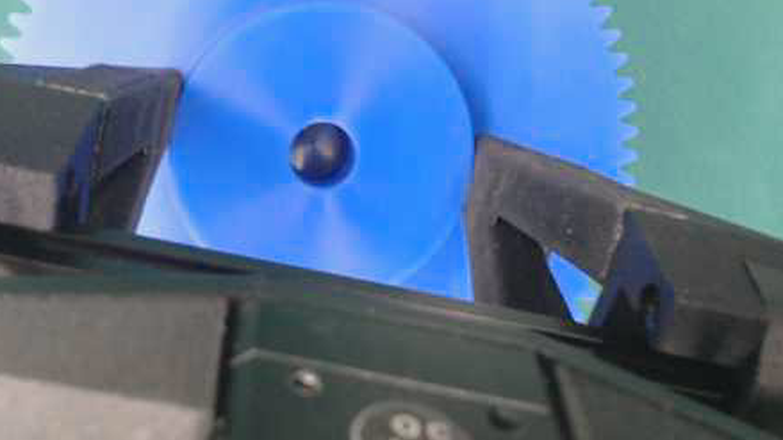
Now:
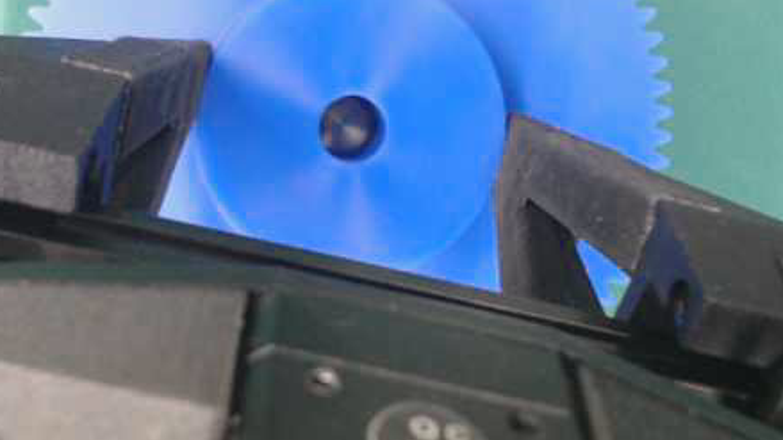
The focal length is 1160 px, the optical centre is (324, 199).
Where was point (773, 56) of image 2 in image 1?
[740, 46]
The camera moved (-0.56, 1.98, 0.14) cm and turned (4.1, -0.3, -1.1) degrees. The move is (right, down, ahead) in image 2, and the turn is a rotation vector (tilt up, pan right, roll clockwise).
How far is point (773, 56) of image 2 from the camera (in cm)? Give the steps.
In image 1: (740, 46)
Lens distortion: small
With the camera's turn undone = (740, 46) rotated by (-4.1, 0.3, 1.1) degrees = (746, 138)
Disparity in y = 138 - 56 = 82 px
Pixels from centre = 138 - 199 = -61 px
Depth = (focal length · move down - pixels from centre · move ahead) / disparity = (1160 · 1.98 - (-61) · 0.14) / 82 = (2296.8 - (-8.54)) / 82 = 2305.34 / 82 = 28.1 cm
